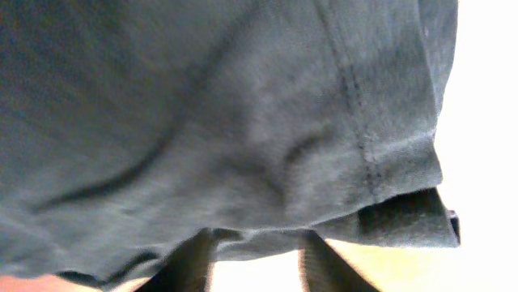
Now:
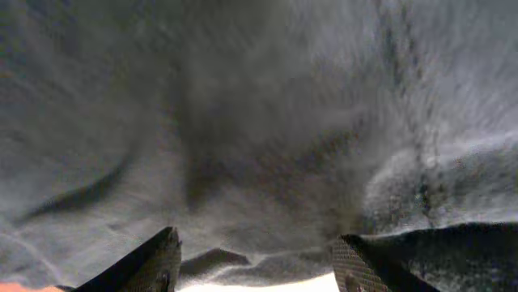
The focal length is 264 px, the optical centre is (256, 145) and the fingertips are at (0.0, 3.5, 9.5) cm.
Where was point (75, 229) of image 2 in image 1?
[93, 214]
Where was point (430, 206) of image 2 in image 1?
[374, 187]
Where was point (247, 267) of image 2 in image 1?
[241, 242]
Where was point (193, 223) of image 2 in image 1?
[201, 206]
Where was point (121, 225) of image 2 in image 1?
[136, 210]
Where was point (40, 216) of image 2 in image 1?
[60, 204]
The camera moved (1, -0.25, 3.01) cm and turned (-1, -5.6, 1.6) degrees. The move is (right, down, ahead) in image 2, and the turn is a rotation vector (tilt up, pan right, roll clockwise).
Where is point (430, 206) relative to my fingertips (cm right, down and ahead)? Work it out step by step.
Match in image 1: (374, 187)
Lens distortion: small
Corrected for the turn = (374, 187) rotated by (1, 5.6, -1.6) degrees = (407, 180)
Shift in y = 180 - 206 = -26 px
Pixels from centre = 180 - 145 = 35 px
Depth = (focal length × move down - pixels from centre × move ahead) / shift = (264 × (-0.25) - 35 × 3.01) / (-26) = (-66 - 105.35) / (-26) = -171.35 / (-26) = 6.6 cm
Right of the camera = (x - centre x) × depth / focal length = (430 - 256) × 6.6 / 264 = 4.3 cm
Down from the camera = (y - centre y) × depth / focal length = (206 - 145) × 6.6 / 264 = 1.5 cm
Offset = (right, down, depth) - fingertips = (4.3, 1.5, 6.6) - (0.0, 3.5, 9.5) = (4.3, -2.0, -2.9) cm
Between the fingers? no
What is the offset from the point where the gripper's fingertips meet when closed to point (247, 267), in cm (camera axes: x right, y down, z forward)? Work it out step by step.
Match in image 1: (241, 242)
Lens distortion: small
Corrected for the turn = (241, 242) rotated by (1, 5.6, -1.6) degrees = (269, 237)
Shift in y = 237 - 267 = -30 px
Pixels from centre = 237 - 145 = 92 px
Depth = (focal length × move down - pixels from centre × move ahead) / shift = (264 × (-0.25) - 92 × 3.01) / (-30) = (-66 - 276.92) / (-30) = -342.92 / (-30) = 11.4 cm
Right of the camera = (x - centre x) × depth / focal length = (247 - 256) × 11.4 / 264 = -0.4 cm
Down from the camera = (y - centre y) × depth / focal length = (267 - 145) × 11.4 / 264 = 5.3 cm
Offset = (right, down, depth) - fingertips = (-0.4, 5.3, 11.4) - (0.0, 3.5, 9.5) = (-0.4, 1.8, 1.9) cm
Between the fingers? no
